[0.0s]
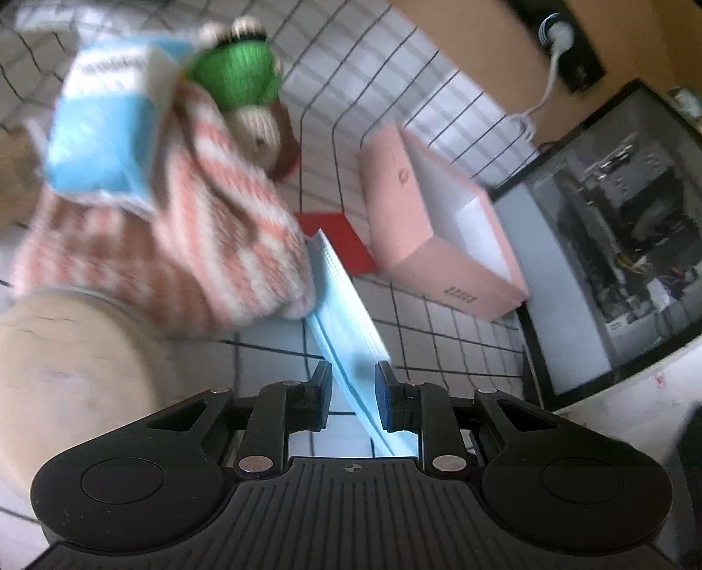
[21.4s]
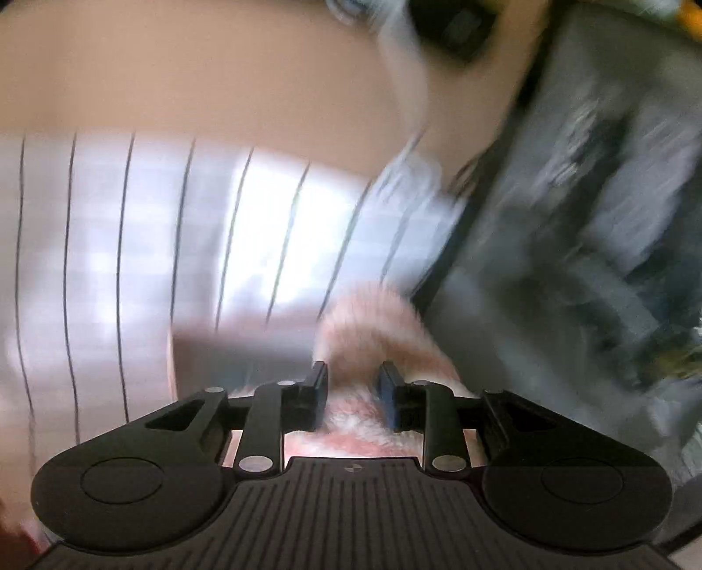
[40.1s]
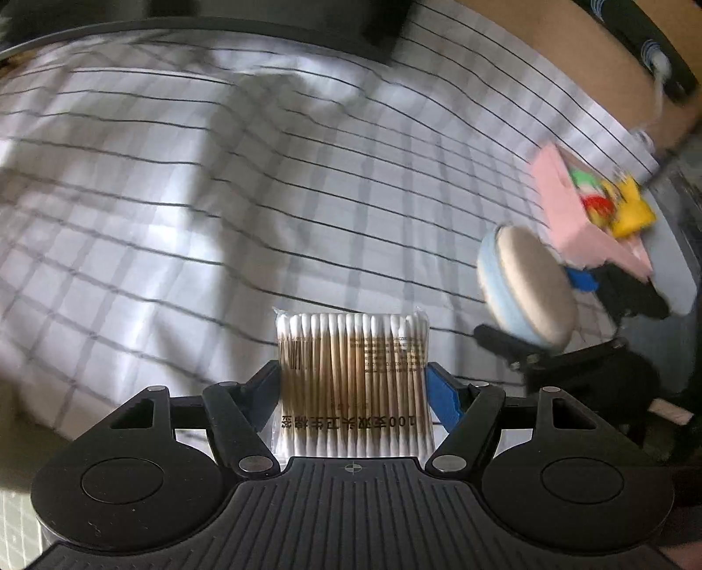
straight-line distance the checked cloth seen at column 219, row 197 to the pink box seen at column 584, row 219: 39.2 centimetres.
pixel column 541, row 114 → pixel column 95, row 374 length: 63.3 centimetres.
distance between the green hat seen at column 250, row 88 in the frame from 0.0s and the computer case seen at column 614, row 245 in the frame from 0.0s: 42.4 centimetres.
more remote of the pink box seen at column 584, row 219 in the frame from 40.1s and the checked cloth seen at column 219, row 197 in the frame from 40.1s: The pink box.
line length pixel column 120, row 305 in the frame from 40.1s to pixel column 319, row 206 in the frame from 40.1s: 18.8 centimetres.
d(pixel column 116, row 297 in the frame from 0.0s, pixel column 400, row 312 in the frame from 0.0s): 24.0 centimetres.
